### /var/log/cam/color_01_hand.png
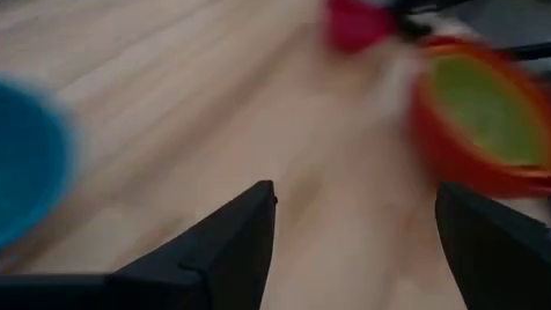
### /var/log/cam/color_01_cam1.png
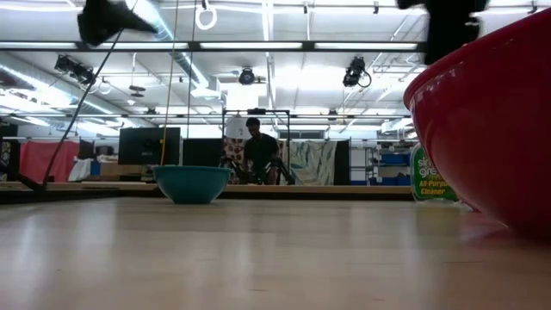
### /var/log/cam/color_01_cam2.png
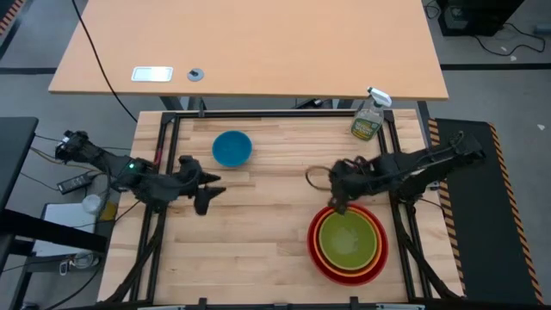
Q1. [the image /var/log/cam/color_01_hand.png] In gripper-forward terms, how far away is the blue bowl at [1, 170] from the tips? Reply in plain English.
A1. The fingertips would draw level with the blue bowl at [1, 170] after a forward move of 16.6 centimetres.

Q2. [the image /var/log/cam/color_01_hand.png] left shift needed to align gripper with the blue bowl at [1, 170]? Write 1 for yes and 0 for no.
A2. 1

